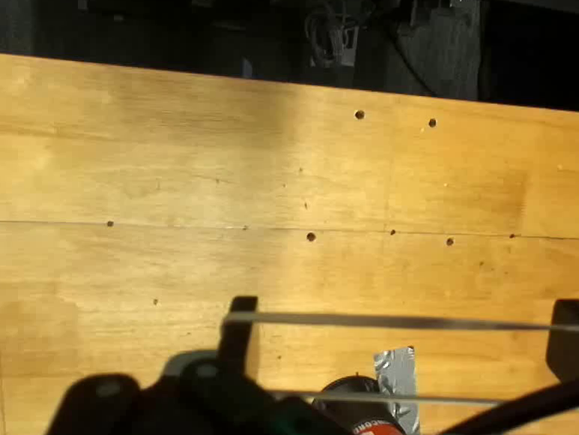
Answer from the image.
1. By what amount is the surface at (435, 72) deeper than the surface at (20, 358)?
893 millimetres
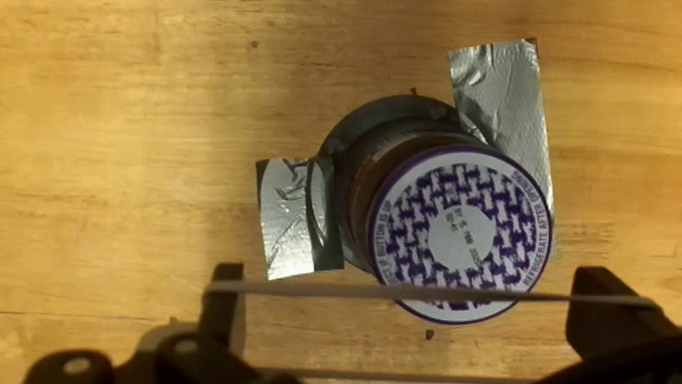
2. By what amount is the surface at (17, 82) deeper than the cup near (463, 228)?
121 millimetres
